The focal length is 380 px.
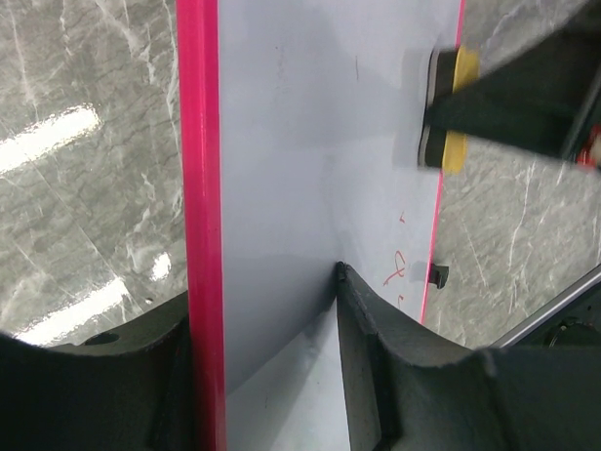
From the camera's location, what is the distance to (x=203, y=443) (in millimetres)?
97

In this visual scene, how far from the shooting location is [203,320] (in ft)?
0.279

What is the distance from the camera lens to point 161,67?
245mm

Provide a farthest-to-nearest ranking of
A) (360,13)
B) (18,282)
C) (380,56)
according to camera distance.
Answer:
(18,282), (380,56), (360,13)

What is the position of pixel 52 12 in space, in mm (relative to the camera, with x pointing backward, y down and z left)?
(-218, -122, 142)

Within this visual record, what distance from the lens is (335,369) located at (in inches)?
6.40

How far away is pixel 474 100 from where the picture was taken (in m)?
0.212

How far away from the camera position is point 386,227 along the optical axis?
19.5 centimetres

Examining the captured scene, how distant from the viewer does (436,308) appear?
385 mm

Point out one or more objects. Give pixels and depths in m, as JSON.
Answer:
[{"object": "board", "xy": [304, 155], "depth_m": 0.114}]

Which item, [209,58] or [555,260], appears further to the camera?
[555,260]

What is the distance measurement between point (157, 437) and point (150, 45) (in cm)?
23.6

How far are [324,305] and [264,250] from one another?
4.9 cm

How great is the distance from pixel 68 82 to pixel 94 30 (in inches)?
1.36

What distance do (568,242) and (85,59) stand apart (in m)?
0.496

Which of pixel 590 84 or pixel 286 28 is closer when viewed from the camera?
pixel 286 28

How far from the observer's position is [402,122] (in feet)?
0.637

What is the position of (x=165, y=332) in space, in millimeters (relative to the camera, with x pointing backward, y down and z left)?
(-79, 22, 28)
